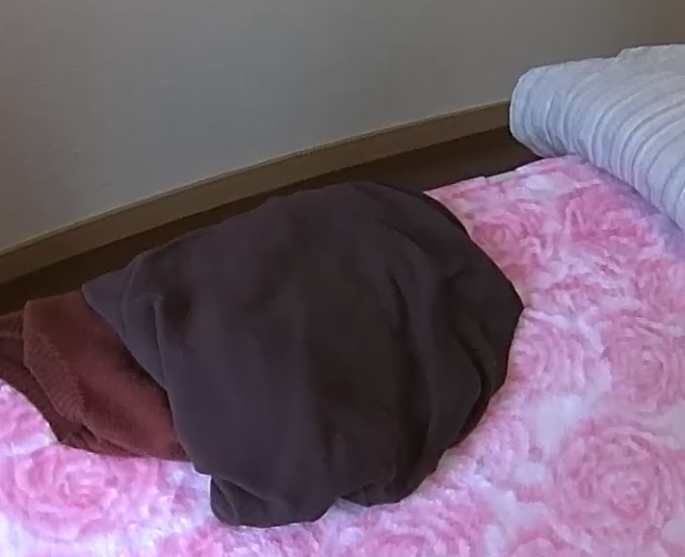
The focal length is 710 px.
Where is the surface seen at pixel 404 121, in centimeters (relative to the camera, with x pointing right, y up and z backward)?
(16.6, 40.5, -183.2)

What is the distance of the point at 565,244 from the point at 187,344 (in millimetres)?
420

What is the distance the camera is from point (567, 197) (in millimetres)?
800

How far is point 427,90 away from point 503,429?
4.494ft

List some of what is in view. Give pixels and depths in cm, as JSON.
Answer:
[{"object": "reddish-brown knit garment", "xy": [97, 389], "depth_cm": 55.3}, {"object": "pink rose-patterned bed", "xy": [590, 506], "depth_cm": 53.4}, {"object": "dark purple-brown garment", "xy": [318, 341], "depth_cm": 56.0}]

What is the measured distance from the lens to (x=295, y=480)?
487 millimetres

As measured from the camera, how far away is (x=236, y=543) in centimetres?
47.4

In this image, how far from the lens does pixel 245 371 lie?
0.54 m

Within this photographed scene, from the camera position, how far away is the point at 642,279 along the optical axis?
0.73 metres

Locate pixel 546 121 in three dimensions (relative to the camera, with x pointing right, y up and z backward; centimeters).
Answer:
(26.8, 20.7, -89.6)

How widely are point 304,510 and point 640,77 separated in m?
0.70

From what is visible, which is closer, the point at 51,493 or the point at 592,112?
the point at 51,493

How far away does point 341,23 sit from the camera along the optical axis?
5.112ft

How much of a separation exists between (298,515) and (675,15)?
2124 mm

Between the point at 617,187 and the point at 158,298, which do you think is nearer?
the point at 158,298

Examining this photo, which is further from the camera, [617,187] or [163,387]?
[617,187]

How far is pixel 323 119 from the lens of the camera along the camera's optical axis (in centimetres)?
171.7

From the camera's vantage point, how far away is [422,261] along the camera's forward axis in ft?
2.05
